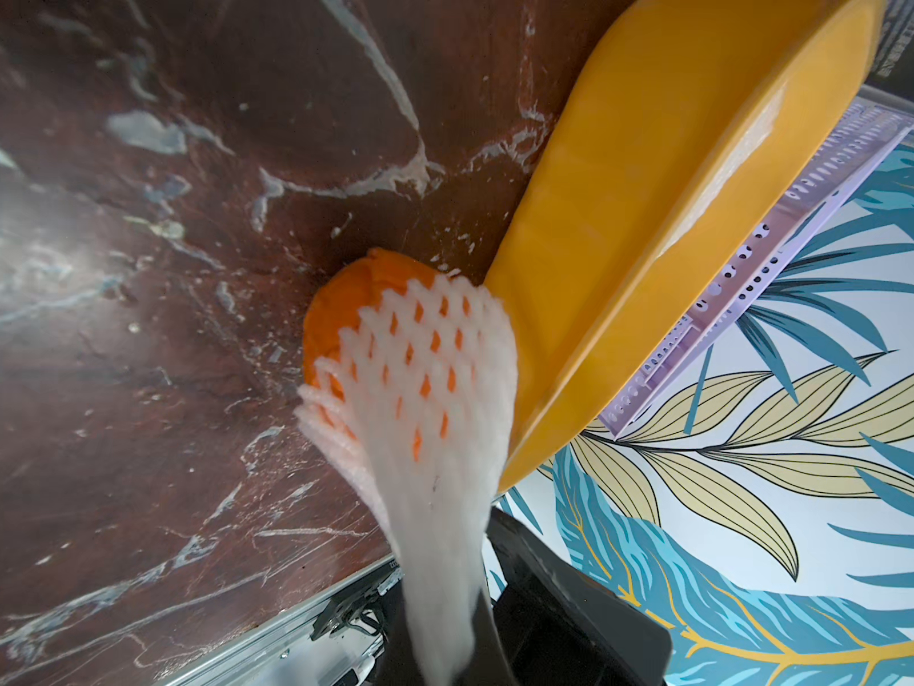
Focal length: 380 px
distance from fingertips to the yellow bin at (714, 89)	145 mm.
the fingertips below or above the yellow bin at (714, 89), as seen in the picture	Below.
